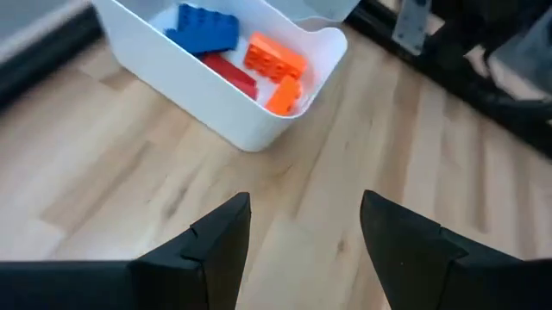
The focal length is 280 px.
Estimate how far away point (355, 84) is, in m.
0.375
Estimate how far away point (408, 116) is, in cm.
38.7
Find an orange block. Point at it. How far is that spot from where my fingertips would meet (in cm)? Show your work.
Where the fingertips would meet: at (304, 206), depth ≈ 11.0 cm
Orange block: at (271, 59), depth ≈ 29.5 cm
Ahead = object depth - fingertip depth = 29.5 - 11.0 = 18.5 cm
Right of the fingertips ≈ -1.8 cm
Down from the fingertips ≈ -12.2 cm
Distance = √(ahead² + right² + down²) = √(18.5² + (-1.8)² + (-12.2)²) = 22.2 cm
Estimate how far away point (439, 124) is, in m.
0.405
